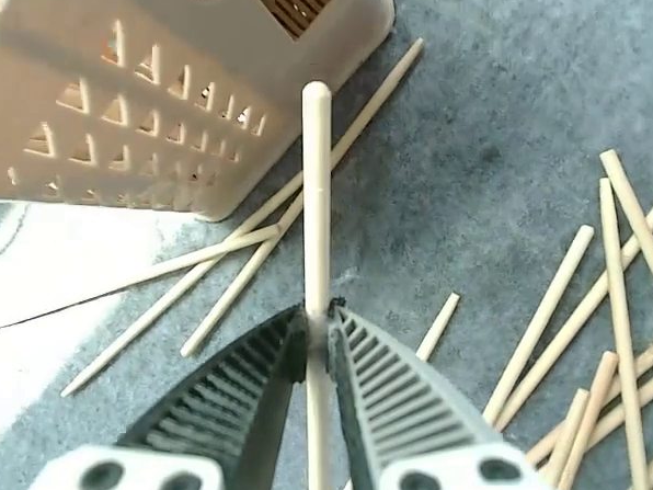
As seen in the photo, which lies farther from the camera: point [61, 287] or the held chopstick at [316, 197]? Point [61, 287].
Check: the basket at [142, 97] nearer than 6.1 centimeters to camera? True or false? False.
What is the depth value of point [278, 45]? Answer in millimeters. 174 millimeters.
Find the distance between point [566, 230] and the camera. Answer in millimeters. 210 millimeters.
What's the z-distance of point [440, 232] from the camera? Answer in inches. 8.8 inches.
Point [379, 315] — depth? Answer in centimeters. 23.3 centimeters.
